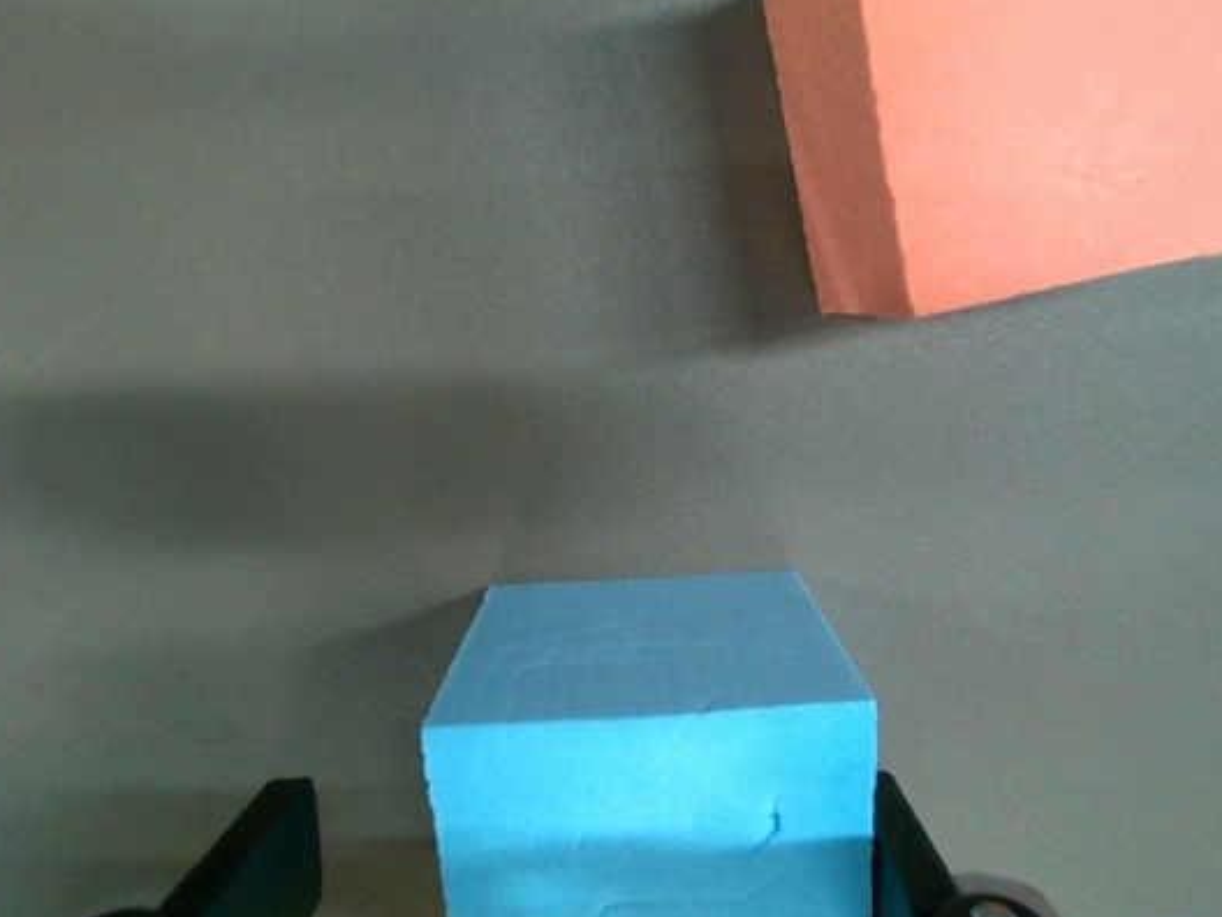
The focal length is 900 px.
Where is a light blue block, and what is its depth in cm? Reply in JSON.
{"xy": [649, 749], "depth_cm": 12.1}
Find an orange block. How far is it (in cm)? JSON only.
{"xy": [1040, 96], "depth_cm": 10.6}
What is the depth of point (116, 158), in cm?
16.4
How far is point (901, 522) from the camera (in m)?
0.18
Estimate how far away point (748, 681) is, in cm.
13.0
